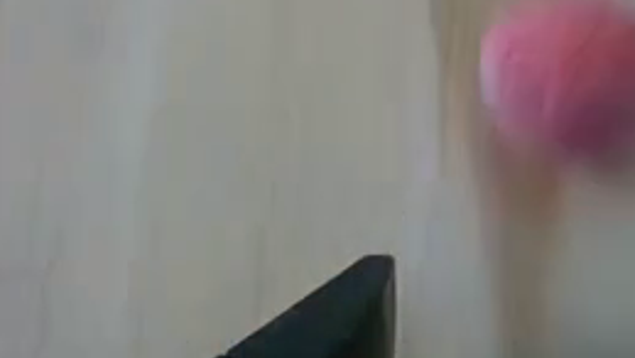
Let me know the depth of pixel 459,163. Give it in millimetres. Reply in plain English.
Roughly 131mm from the viewpoint.
Tell me the distance from the viewpoint to pixel 182,199. Give it in millimetres. Reply in plain English.
Looks like 139mm.
Is pixel 231,172 at less than 80mm from the camera?
No.
What is the depth value of pixel 25,136? Give it in millimetres. Reply in plain English.
Close to 150mm.
Of pixel 278,354 and pixel 599,258, which lies nearer to the camera? Reply in plain English.
Going with pixel 278,354.
Measure how far pixel 459,163 and pixel 278,354 are from each other. Give it in millimetres. Reply in plain English.
Around 63mm, point to point.
Distance from pixel 25,136 to pixel 408,101? Give it in millimetres. Reply in plain English.
Around 66mm.
